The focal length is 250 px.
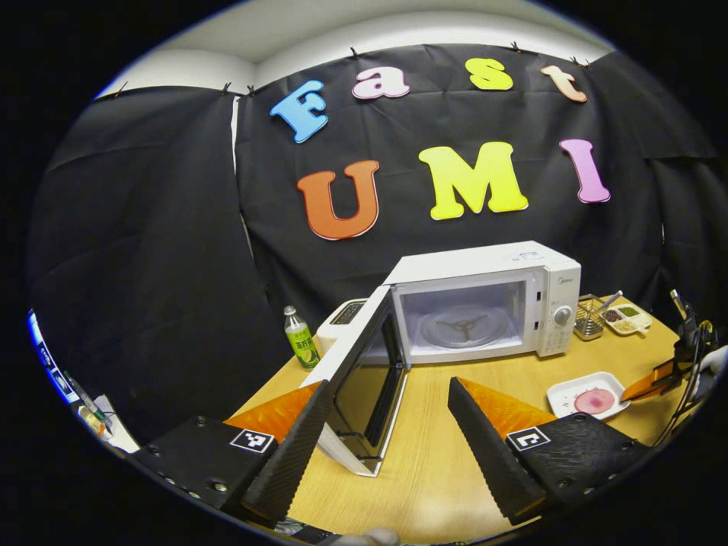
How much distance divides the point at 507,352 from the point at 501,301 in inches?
6.83

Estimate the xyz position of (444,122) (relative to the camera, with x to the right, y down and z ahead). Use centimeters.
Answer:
(25.3, -58.7, 65.0)

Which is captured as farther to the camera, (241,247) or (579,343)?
(241,247)

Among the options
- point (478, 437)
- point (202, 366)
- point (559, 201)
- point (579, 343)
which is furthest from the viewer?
point (202, 366)

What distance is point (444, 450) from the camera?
0.26 meters

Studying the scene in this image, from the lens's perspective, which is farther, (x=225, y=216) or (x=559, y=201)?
(x=225, y=216)

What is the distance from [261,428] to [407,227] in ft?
2.45

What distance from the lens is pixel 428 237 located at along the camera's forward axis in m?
0.75

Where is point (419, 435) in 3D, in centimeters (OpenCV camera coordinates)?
(7.9, 30.0, 30.3)

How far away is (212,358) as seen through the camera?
2.304 ft

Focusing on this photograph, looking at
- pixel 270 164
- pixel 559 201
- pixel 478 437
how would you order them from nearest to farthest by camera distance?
pixel 478 437 → pixel 559 201 → pixel 270 164

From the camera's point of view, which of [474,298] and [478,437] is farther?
[474,298]

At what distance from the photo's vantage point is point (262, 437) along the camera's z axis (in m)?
0.07

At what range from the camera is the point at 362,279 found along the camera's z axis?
81.5cm

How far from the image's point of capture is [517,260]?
416 millimetres

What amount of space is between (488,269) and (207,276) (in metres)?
0.83

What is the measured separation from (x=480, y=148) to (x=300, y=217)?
26.45 inches

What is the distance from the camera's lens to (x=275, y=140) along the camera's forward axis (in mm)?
776

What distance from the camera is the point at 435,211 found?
28.73 inches

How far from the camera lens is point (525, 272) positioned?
367 millimetres

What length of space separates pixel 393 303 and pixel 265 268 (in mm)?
604

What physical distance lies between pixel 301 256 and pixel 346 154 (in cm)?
43.0

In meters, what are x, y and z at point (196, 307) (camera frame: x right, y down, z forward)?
(-0.581, 0.127, 0.683)
